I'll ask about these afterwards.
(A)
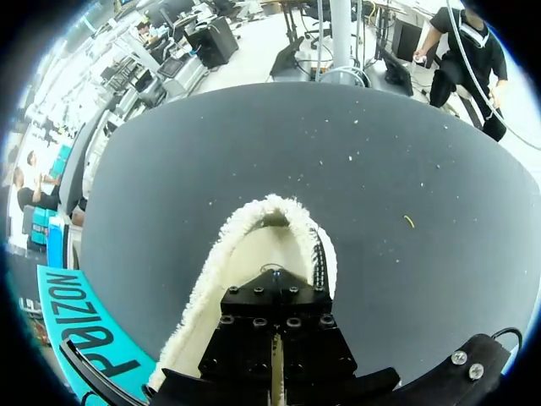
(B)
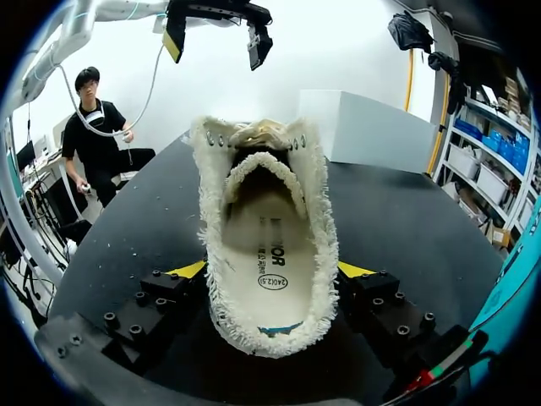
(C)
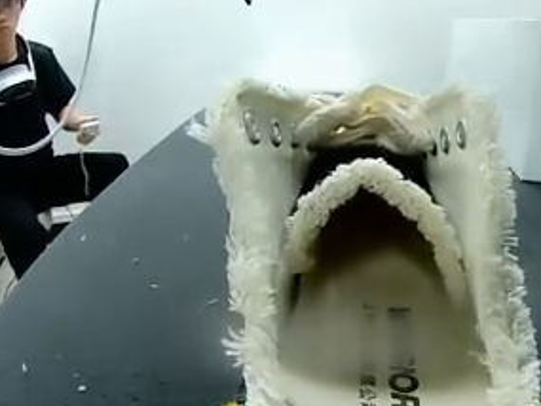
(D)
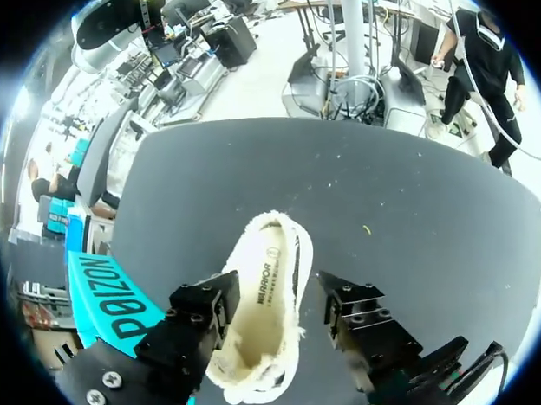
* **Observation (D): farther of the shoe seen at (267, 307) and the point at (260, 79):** the point at (260, 79)
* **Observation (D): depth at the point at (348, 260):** 7.6 inches
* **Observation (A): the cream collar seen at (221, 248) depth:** 3.6 inches
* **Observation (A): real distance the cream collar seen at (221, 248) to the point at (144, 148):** 9.7 inches
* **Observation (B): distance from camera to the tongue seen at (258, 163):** 4.4 inches
